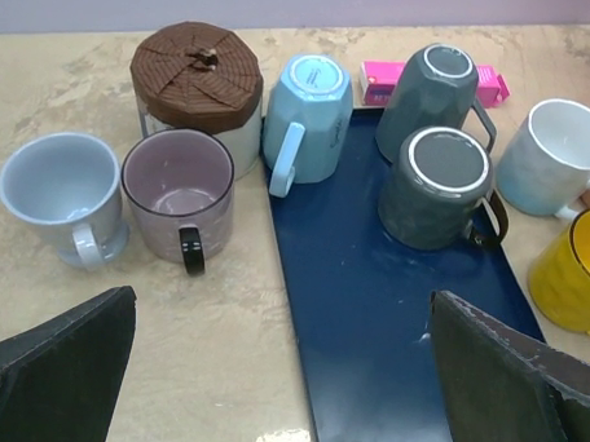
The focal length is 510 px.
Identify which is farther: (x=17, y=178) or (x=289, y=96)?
(x=289, y=96)

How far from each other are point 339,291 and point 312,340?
0.053m

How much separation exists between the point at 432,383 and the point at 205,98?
30.2 cm

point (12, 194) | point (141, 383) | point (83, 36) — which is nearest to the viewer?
point (12, 194)

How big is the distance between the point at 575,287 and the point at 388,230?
168 millimetres

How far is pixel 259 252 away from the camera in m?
0.468

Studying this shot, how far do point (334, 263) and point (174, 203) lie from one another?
159mm

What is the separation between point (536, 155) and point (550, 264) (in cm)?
10.2

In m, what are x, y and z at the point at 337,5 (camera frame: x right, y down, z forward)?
(0.053, -0.270, 0.628)

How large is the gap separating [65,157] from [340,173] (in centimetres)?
26.0

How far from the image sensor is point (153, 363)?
407 millimetres

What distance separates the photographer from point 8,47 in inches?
22.83

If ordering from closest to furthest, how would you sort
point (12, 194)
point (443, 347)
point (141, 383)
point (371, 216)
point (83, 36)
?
point (443, 347) < point (12, 194) < point (141, 383) < point (371, 216) < point (83, 36)

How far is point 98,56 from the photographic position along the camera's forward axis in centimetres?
58.5

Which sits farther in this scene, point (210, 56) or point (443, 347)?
point (210, 56)

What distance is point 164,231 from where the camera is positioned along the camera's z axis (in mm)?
398

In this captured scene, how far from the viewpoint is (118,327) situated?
13.5 centimetres

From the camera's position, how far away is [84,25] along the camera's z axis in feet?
1.966

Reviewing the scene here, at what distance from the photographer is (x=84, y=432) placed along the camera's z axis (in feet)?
0.377

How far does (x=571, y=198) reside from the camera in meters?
0.479

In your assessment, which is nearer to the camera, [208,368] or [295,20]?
[208,368]

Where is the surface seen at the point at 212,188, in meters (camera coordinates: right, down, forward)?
(-0.075, -0.030, 0.467)

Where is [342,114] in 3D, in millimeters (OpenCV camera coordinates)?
(42, -95, 447)
